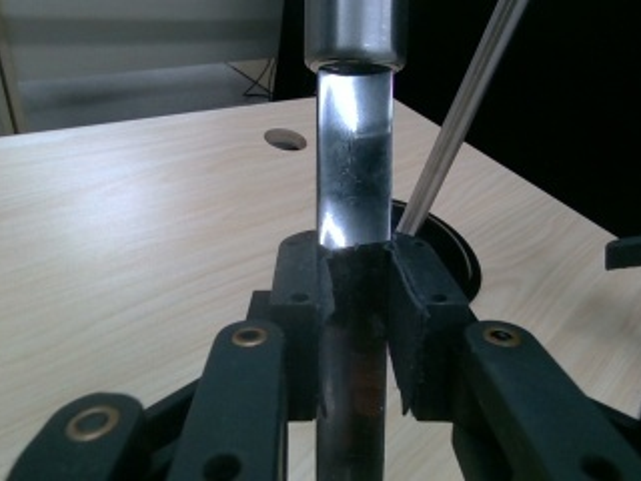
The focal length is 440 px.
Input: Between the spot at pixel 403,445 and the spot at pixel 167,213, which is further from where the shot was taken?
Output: the spot at pixel 167,213
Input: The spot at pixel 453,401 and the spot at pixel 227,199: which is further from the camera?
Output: the spot at pixel 227,199
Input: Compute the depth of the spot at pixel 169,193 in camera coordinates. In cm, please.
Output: approx. 37.0 centimetres
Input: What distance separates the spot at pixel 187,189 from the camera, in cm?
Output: approx. 37.8 centimetres
